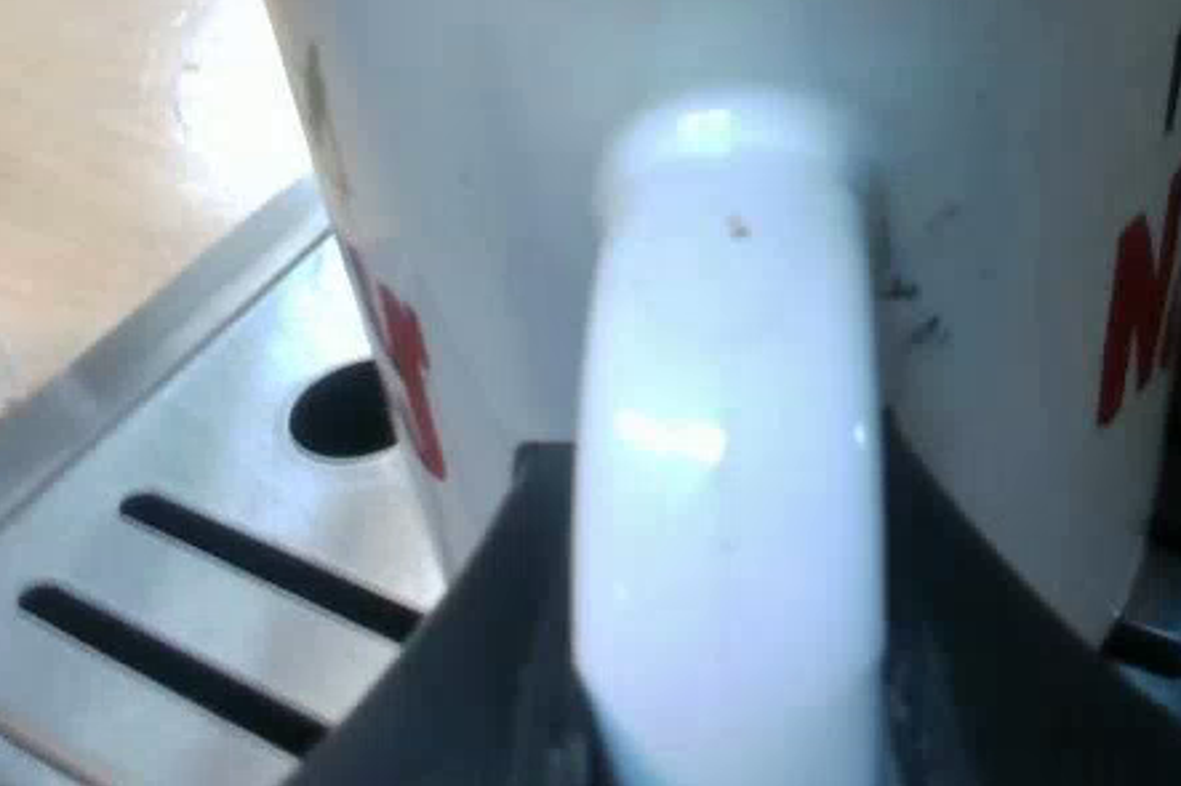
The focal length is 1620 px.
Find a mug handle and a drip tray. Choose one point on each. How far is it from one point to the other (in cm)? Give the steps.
Mug handle: pixel (731, 616), depth ~ 8.3 cm
Drip tray: pixel (174, 571), depth ~ 18.9 cm
Difference in the image plane ~ 6.8 cm
Depth difference = 18.9 - 8.3 = 10.6 cm
Straight-line distance = sqrt(difference in the image plane**2 + depth difference**2) = sqrt(6.8**2 + 10.6**2) = 12.6 cm
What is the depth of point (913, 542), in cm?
8.8
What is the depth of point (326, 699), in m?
0.172
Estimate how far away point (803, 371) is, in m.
0.091
